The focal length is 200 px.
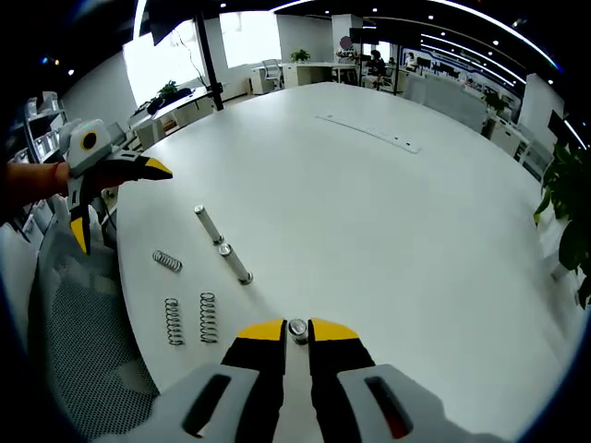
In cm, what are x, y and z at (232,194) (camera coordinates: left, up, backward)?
(10.5, 5.5, -29.3)

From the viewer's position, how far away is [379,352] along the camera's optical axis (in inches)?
5.58

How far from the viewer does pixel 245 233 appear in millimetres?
241

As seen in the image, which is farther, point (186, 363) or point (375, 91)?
point (375, 91)

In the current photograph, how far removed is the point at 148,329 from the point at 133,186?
1.322 ft

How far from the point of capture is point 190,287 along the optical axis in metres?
0.20

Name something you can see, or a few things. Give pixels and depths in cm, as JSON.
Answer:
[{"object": "gripped pin", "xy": [297, 327], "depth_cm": 11.3}]

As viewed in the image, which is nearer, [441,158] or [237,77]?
[441,158]

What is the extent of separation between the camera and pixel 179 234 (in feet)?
0.81

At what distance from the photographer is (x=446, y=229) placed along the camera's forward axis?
21.9 cm

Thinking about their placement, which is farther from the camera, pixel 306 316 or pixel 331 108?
pixel 331 108

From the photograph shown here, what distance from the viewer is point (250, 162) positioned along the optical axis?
0.35 metres

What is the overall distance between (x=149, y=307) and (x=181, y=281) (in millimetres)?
61

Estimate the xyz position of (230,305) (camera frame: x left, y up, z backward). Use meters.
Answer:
(0.070, -0.078, -0.182)

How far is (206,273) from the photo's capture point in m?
0.21

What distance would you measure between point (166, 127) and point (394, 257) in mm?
4597

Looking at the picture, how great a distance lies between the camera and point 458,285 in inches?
6.58

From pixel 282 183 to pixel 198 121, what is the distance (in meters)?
0.61
